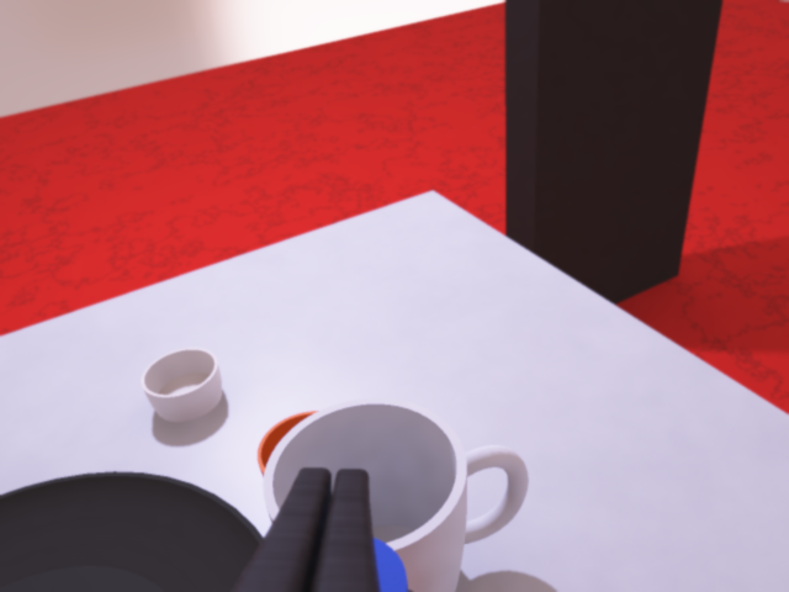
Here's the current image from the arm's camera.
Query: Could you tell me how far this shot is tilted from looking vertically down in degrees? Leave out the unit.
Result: 56
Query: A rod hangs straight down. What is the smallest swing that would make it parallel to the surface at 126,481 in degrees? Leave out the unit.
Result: 52
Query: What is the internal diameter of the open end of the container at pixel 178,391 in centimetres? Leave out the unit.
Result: 4.7
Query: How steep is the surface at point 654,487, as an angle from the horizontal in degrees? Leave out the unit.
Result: 0
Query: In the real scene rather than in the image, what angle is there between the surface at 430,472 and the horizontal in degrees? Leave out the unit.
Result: 85
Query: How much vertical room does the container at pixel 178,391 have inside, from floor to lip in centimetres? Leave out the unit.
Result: 2.0
